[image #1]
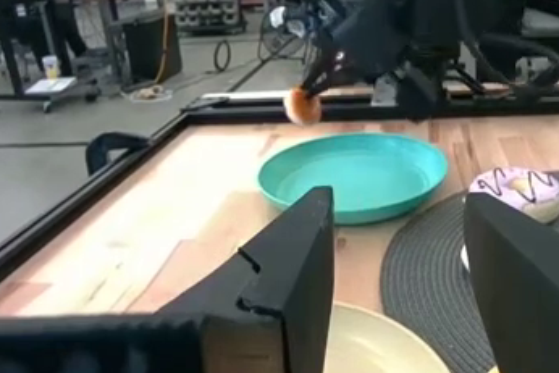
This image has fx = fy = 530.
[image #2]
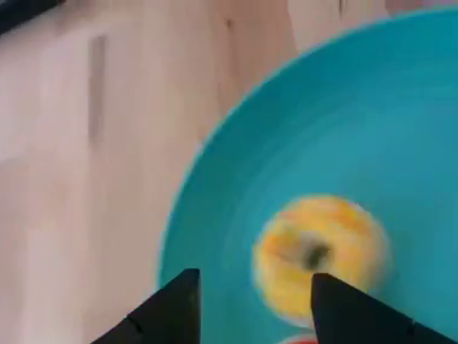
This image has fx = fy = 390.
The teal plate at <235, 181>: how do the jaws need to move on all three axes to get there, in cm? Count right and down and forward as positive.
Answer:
-0.6, -1.1, 7.7
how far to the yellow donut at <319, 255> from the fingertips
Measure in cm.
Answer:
4.8
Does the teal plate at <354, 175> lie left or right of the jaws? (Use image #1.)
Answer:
left
